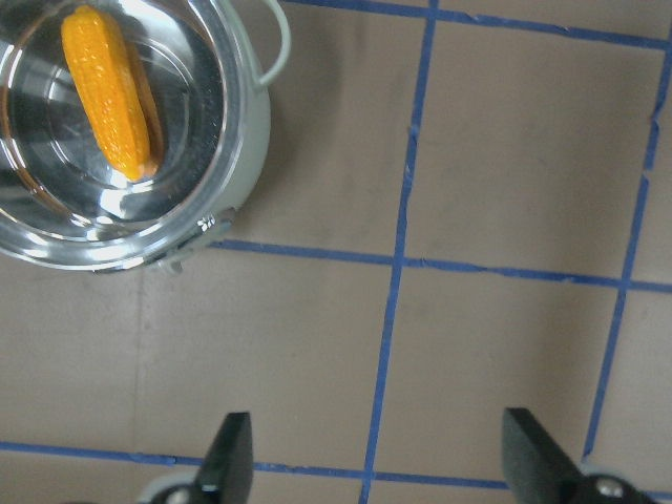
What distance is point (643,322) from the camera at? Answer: 50.6 cm
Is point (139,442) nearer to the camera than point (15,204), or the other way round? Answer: Point (15,204)
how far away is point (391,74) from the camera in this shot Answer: 45.9 cm
